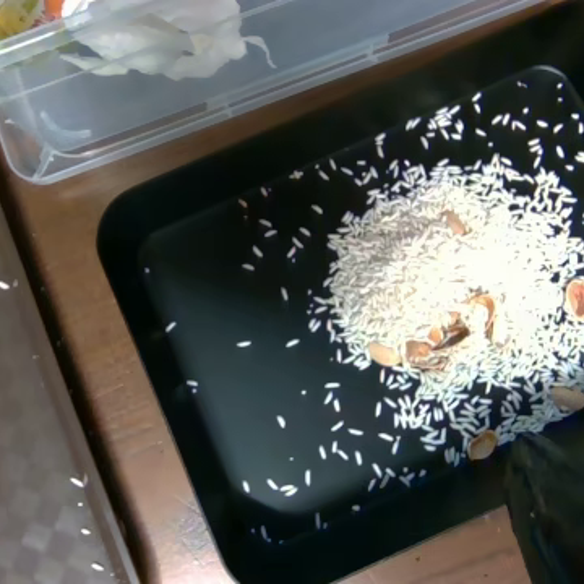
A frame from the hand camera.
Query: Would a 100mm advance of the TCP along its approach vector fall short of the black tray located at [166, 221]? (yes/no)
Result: Yes
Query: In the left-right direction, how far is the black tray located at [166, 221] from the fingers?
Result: 37mm to the left
